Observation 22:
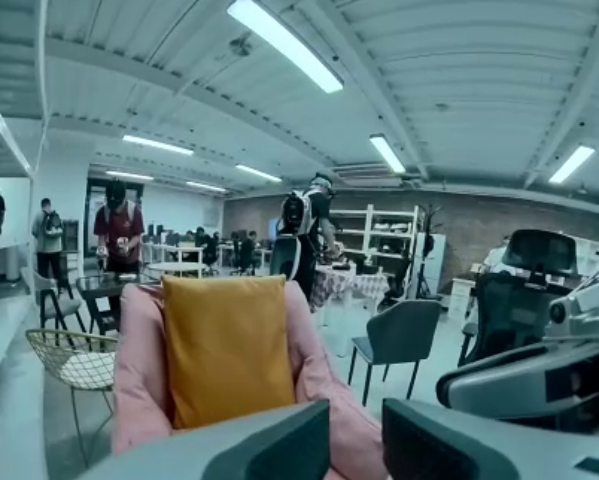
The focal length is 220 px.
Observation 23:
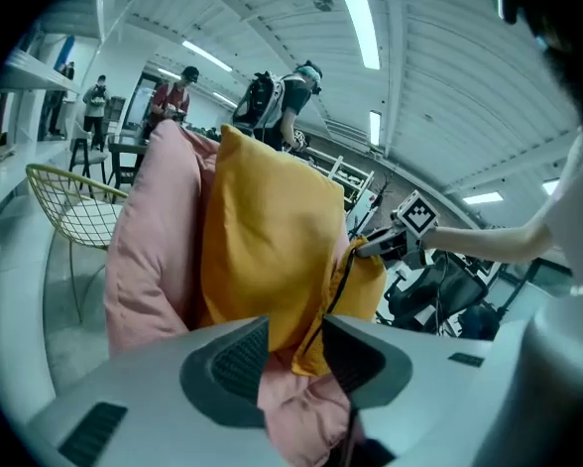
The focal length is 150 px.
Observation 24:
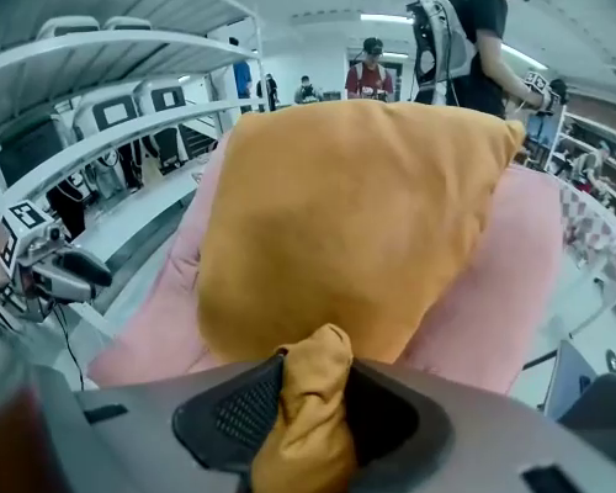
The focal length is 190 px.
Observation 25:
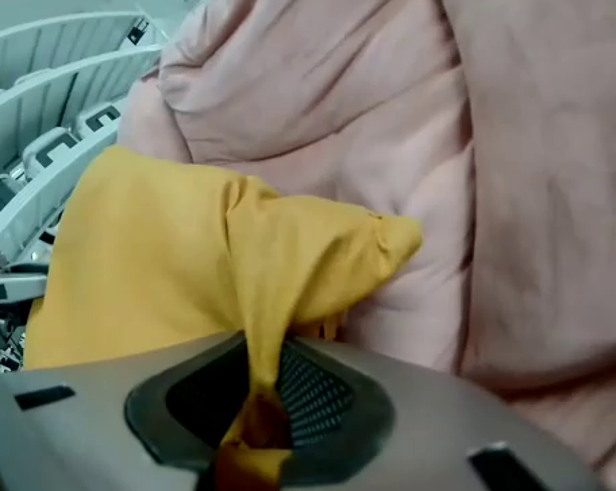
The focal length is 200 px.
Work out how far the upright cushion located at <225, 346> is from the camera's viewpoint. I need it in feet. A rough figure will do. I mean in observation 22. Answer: 2
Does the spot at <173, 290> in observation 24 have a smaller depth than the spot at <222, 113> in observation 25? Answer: no
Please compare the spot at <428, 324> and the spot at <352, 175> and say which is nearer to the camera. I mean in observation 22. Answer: spot at <428, 324>
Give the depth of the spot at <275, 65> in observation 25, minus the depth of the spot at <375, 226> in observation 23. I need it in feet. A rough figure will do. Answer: -12
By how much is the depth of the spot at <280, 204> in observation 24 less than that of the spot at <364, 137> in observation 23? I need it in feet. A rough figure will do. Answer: 10
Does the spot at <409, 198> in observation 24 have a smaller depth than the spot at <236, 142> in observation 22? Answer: yes
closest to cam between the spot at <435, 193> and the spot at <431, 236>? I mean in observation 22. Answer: spot at <431, 236>
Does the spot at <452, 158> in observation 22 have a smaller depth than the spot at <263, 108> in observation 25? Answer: no
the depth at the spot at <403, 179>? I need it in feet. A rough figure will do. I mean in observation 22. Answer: 14
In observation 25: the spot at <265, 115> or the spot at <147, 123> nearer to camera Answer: spot at <265, 115>
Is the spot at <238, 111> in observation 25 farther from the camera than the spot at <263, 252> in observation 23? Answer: no
